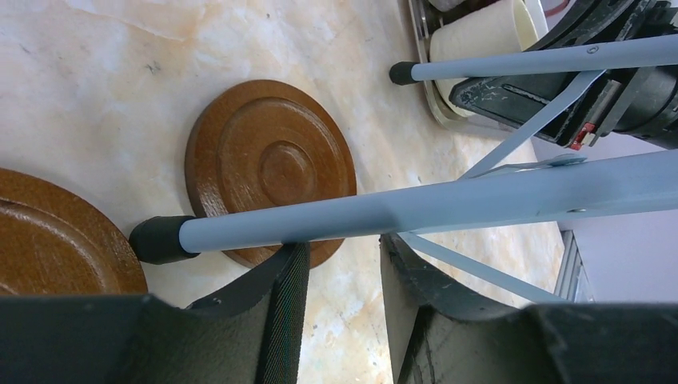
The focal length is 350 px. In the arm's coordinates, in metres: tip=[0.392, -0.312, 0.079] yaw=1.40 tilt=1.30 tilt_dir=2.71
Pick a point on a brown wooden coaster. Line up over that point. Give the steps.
Brown wooden coaster: pixel (269, 160)
Going straight down, the gripper lands at: (344, 236)
Offset right in the image: about -0.011 m
Offset up in the image: about 0.048 m
Image right, in the arm's axes = (cos(yaw), sin(yaw)) = (cos(1.40), sin(1.40)) = (0.170, 0.985)
Image up, in the arm's axes = (-sin(yaw), cos(yaw)) = (-0.985, 0.170)
Move = offset right * image right + offset up * image up = -0.011 * (0.170, 0.985) + 0.048 * (-0.985, 0.170) = (-0.049, -0.003) m
New position = tip + move = (0.392, -0.312) + (-0.049, -0.003) = (0.343, -0.315) m
Distance to move = sqrt((-0.049)^2 + (-0.003)^2) = 0.049 m
Lined up already (within 0.02 m)? 0.049 >= 0.02, so no
